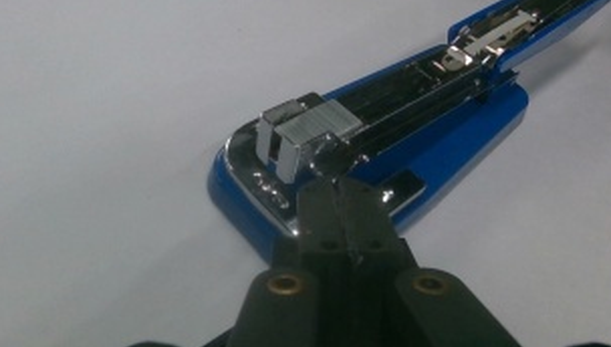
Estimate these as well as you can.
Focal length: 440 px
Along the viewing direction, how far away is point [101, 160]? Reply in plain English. The camera sees point [101, 160] at a depth of 0.144 m.
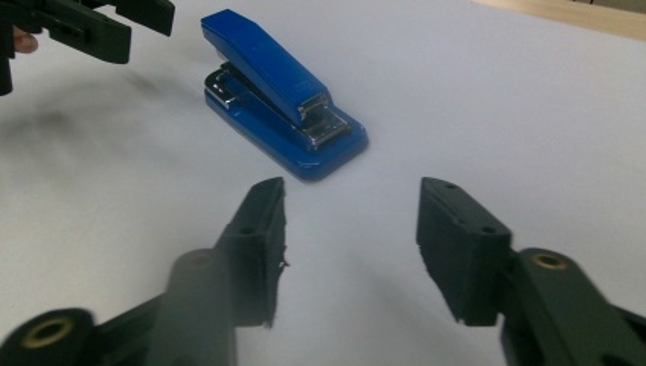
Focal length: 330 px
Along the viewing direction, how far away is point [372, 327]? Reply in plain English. The camera sees point [372, 327] at a depth of 0.127 m.
